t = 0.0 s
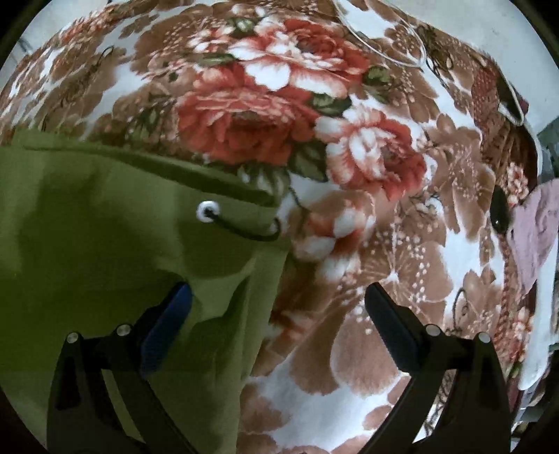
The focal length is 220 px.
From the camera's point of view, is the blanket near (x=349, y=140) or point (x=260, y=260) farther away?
Of point (x=260, y=260) and the blanket near (x=349, y=140), the one farther from the camera is the blanket near (x=349, y=140).
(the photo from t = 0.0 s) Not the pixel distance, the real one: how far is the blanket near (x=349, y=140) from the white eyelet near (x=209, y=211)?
Taking depth into account, the blanket near (x=349, y=140) and the white eyelet near (x=209, y=211) are 14.8 cm apart.
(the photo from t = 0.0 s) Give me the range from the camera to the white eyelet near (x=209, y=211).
The z-distance from the camera to the white eyelet near (x=209, y=211) is 13.3 cm.
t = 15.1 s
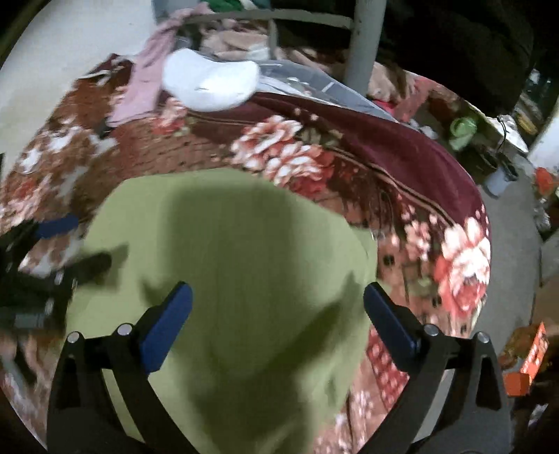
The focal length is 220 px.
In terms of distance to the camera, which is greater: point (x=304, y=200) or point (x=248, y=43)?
Seen from the camera, of point (x=304, y=200) and point (x=248, y=43) the further one is point (x=248, y=43).
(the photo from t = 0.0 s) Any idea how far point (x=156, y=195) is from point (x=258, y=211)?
Point (x=156, y=195) and point (x=258, y=211) are 7.2 cm apart.
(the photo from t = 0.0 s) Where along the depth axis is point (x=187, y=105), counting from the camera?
The z-distance from the camera to point (x=187, y=105) is 17.1 cm.
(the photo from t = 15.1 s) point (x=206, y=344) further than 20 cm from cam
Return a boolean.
false
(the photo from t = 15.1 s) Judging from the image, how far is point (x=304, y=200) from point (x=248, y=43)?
The distance separating point (x=304, y=200) and point (x=248, y=43) is roughly 46.7 cm.
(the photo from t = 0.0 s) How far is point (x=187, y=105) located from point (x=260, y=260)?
The distance separating point (x=187, y=105) and point (x=260, y=260) is roughly 16.1 cm.
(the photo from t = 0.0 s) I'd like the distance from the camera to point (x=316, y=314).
From where the picture was taken, point (x=316, y=314) is about 13.8 cm away.
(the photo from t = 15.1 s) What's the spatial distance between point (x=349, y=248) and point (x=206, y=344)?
The segment joining point (x=349, y=248) and point (x=206, y=344) has a length of 11.6 cm.
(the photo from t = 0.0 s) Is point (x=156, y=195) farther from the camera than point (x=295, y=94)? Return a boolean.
false
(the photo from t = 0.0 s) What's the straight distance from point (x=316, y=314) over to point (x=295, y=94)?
The straight-line distance between point (x=316, y=314) and point (x=295, y=94) is 20.9 cm.
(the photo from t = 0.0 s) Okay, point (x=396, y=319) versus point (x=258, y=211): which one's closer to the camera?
Comparing point (x=396, y=319) and point (x=258, y=211), the smaller distance from the camera belongs to point (x=396, y=319).
